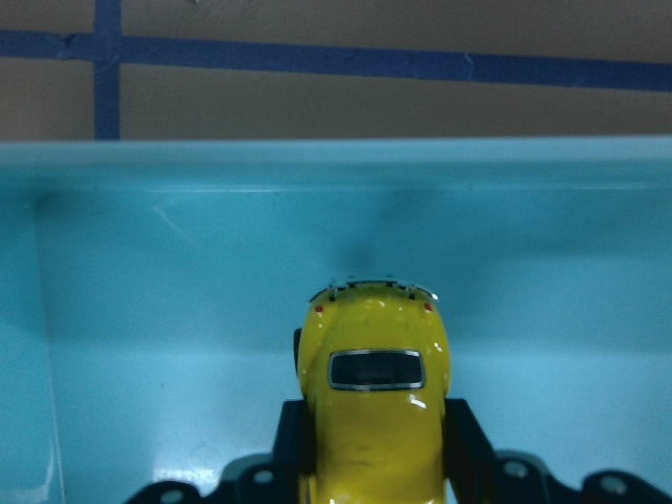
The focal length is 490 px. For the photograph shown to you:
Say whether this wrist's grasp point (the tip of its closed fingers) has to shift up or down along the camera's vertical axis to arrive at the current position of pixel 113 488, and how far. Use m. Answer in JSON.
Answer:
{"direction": "down", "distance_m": 0.045}

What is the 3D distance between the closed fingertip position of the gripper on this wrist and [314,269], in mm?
66

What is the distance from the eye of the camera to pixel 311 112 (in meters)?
0.189

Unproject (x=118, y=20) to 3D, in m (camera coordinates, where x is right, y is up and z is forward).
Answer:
(-0.084, 0.089, 0.186)

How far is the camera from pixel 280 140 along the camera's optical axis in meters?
0.190

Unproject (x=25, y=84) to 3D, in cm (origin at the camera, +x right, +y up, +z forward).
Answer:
(-12.3, 6.6, 19.1)

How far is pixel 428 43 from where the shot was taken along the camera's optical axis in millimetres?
184

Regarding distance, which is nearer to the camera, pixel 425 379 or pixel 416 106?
pixel 425 379

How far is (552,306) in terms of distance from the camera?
0.196m

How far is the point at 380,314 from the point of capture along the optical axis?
145 mm

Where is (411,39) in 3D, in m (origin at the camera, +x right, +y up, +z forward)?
(0.028, 0.080, 0.184)

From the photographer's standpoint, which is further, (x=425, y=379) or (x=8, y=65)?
(x=8, y=65)

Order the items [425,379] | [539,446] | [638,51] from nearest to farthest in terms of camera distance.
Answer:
1. [425,379]
2. [638,51]
3. [539,446]

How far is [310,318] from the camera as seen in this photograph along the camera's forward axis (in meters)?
0.151

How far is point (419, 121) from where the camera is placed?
0.189 m

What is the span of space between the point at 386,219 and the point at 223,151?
68 millimetres

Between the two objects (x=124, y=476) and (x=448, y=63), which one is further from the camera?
(x=124, y=476)

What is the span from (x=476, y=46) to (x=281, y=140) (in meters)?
0.082

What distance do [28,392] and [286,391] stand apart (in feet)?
0.337

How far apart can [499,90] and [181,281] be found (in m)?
0.146

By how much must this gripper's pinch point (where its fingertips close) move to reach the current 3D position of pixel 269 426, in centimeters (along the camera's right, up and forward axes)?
(-4.1, -1.6, 4.6)

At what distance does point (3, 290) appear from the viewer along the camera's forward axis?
0.603ft

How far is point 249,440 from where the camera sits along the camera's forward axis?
0.681 ft

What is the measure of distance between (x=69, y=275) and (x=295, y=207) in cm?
9.6

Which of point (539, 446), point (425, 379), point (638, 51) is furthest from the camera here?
point (539, 446)

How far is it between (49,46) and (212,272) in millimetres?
108

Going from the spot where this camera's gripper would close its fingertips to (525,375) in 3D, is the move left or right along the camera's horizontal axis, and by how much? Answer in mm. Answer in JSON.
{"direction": "right", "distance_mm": 65}
